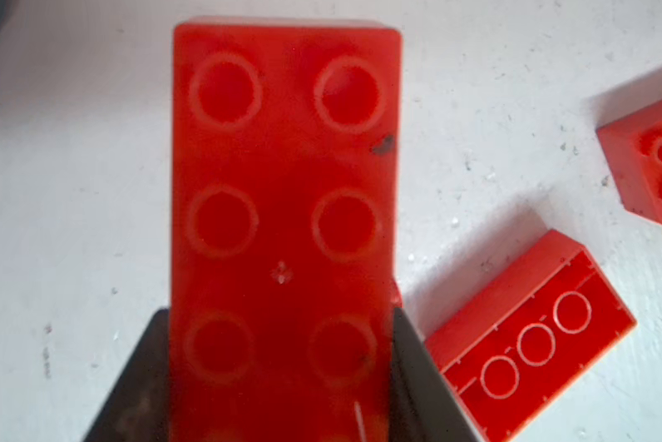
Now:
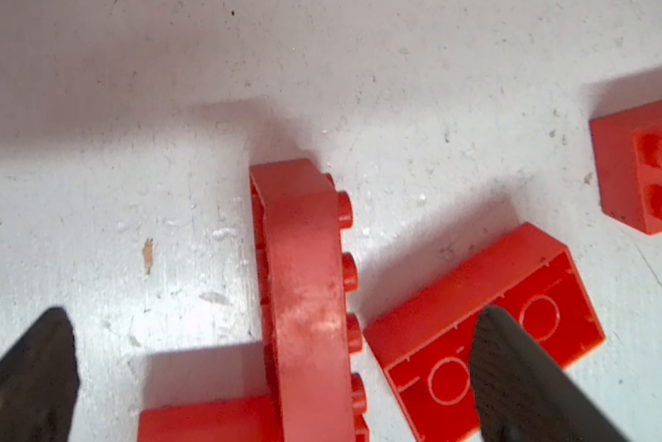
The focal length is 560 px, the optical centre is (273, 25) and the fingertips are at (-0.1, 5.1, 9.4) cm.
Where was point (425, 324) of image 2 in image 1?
[471, 330]
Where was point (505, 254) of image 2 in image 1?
[534, 260]
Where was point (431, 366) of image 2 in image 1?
[481, 366]
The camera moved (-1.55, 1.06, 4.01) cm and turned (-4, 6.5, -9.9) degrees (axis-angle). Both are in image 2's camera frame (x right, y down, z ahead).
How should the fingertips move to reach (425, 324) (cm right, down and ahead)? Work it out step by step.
Same point in image 1: (471, 330)
Lens distortion: small
Without the rotation = (471, 330) rotated by (4, -6.5, 9.9) degrees = (349, 296)
Parallax in x = 349 - 425 = -76 px
Pixels from centre = 349 - 273 = 76 px
Depth = (focal length · move right - pixels from centre · move ahead) / parallax = (560 · (-1.55) - 76 · 4.01) / (-76) = (-868 - 304.76) / (-76) = -1172.76 / (-76) = 15.4 cm
Right of the camera ≈ 4.2 cm
Down from the camera ≈ 7.7 cm
Offset = (right, down, depth) - fingertips = (4.2, 7.7, 15.4) - (-0.1, 5.1, 9.4) = (4.3, 2.6, 6.0) cm
Is that point where the fingertips would close? no
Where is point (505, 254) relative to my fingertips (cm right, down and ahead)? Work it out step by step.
Same point in image 1: (534, 260)
Lens distortion: small
Without the rotation = (534, 260) rotated by (4, -6.5, 9.9) degrees = (417, 240)
Parallax in x = 417 - 505 = -88 px
Pixels from centre = 417 - 273 = 144 px
Depth = (focal length · move right - pixels from centre · move ahead) / parallax = (560 · (-1.55) - 144 · 4.01) / (-88) = (-868 - 577.44) / (-88) = -1445.44 / (-88) = 16.4 cm
Right of the camera ≈ 6.8 cm
Down from the camera ≈ 6.3 cm
Offset = (right, down, depth) - fingertips = (6.8, 6.3, 16.4) - (-0.1, 5.1, 9.4) = (6.9, 1.2, 7.0) cm
Is that point where the fingertips would close? no
